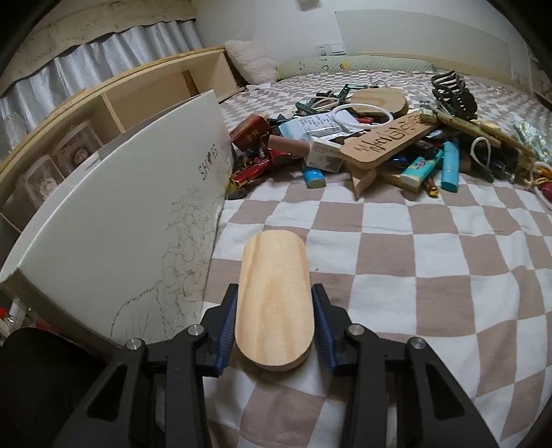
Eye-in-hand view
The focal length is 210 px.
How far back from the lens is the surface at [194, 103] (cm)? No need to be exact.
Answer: 17 cm
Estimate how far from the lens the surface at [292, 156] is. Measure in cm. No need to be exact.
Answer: 22 cm
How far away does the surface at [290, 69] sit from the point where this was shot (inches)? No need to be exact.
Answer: 35 in
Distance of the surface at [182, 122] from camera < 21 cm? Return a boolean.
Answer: true
